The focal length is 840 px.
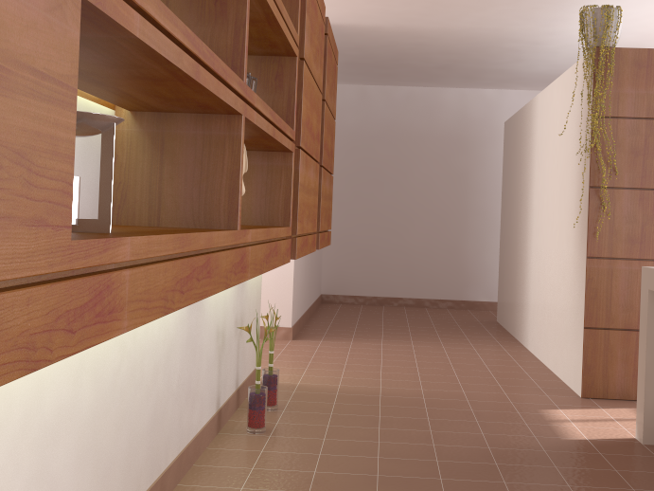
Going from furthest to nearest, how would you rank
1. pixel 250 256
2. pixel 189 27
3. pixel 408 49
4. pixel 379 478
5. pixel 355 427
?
pixel 408 49 > pixel 355 427 > pixel 379 478 > pixel 250 256 > pixel 189 27

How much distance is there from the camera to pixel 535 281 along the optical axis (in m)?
6.37

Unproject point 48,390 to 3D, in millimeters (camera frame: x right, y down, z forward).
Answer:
(-597, 311, 1828)

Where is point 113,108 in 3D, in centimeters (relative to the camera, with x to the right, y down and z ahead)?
(-49, -32, 193)

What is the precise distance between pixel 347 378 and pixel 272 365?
1.01 metres

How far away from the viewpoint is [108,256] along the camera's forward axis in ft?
3.40

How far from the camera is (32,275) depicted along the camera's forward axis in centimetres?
82

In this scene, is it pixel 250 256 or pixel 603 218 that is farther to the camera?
pixel 603 218

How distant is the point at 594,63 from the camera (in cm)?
470

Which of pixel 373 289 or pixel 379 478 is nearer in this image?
pixel 379 478

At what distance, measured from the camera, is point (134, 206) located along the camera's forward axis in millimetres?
1952

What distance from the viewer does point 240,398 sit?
430 centimetres

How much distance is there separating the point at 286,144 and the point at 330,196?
2.28 meters

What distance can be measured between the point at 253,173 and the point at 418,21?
3.79 meters

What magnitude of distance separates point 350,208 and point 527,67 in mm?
2601

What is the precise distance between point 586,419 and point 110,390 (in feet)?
9.19

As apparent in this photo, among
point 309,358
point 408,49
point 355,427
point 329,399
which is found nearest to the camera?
point 355,427

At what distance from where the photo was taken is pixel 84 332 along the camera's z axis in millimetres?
970

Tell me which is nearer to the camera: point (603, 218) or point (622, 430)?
point (622, 430)

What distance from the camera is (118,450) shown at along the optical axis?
7.69 feet

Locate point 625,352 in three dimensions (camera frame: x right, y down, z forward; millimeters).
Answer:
(1690, 603, 4750)

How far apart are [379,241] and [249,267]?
7.47 metres

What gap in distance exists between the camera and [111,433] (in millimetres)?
2269
